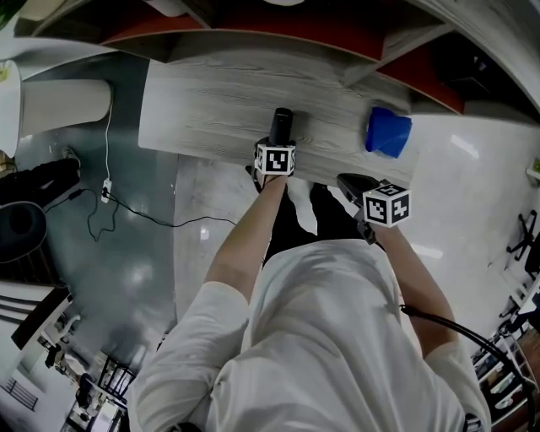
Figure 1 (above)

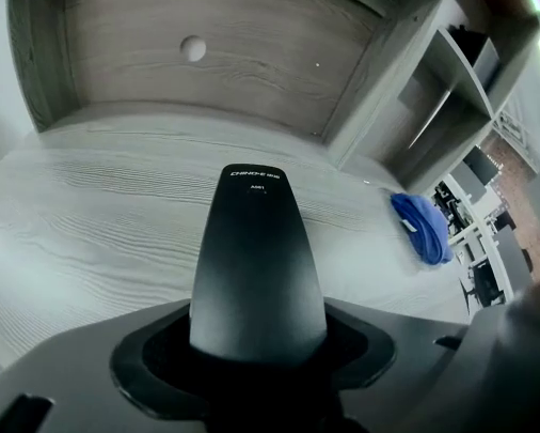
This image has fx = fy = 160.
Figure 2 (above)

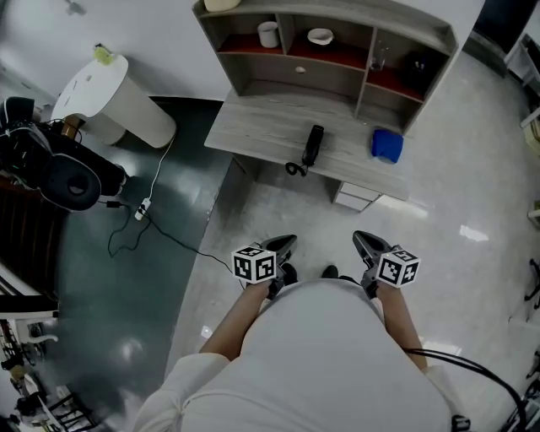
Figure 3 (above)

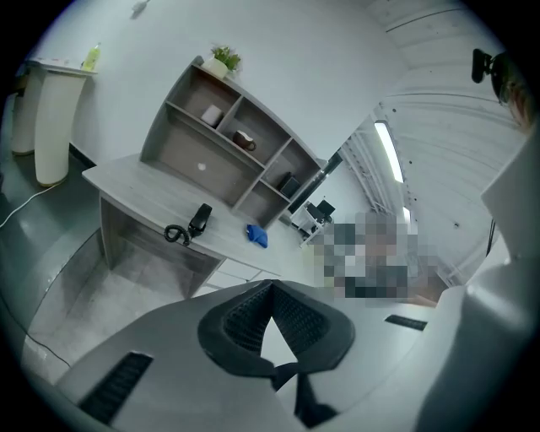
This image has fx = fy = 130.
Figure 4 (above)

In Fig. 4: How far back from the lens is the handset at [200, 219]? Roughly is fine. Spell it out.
four hundred forty-eight millimetres
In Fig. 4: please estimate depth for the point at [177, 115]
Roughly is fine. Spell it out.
four hundred ninety-two millimetres
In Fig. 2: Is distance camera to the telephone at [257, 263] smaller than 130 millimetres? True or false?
true
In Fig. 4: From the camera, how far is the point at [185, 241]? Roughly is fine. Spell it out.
three hundred seventy-five millimetres
